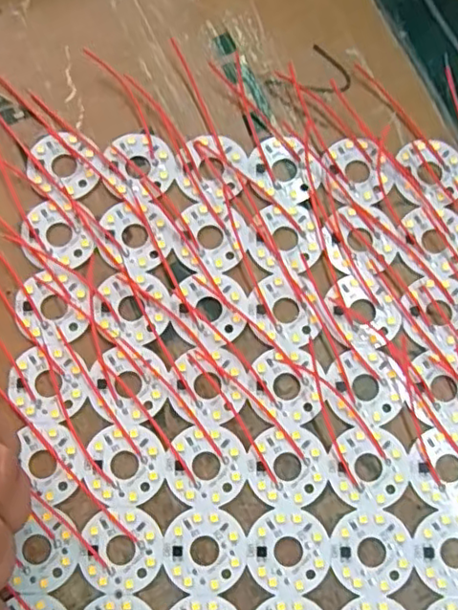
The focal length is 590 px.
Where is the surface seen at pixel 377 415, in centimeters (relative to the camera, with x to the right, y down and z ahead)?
(5.7, 4.3, 22.5)

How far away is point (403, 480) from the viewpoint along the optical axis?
217 millimetres

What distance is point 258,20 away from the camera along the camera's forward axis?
0.915ft

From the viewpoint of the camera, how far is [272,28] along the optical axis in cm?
27.9

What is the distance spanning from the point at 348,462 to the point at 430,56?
0.185m

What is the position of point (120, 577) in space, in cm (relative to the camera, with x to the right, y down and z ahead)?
(-3.9, 9.9, 20.6)

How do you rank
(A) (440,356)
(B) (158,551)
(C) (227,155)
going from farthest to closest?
(C) (227,155)
(A) (440,356)
(B) (158,551)

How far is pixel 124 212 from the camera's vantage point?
248mm

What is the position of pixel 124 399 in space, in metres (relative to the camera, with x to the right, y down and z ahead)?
(-0.040, 0.037, 0.225)

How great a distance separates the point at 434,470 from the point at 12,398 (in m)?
0.163

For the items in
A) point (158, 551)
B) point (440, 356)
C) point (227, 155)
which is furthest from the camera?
point (227, 155)

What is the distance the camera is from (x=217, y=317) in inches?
9.27

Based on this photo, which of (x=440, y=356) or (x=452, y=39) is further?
(x=452, y=39)

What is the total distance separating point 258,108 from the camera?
0.869 feet

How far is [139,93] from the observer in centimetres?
26.5

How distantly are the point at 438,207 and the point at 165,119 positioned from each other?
4.80 inches

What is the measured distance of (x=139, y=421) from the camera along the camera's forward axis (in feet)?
0.730

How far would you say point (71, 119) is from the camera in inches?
10.34

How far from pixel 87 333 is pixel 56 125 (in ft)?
0.305

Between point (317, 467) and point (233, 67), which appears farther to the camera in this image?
point (233, 67)

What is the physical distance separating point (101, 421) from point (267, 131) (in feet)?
0.462

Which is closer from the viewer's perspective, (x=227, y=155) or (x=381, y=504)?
(x=381, y=504)

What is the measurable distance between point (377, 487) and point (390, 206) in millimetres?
116
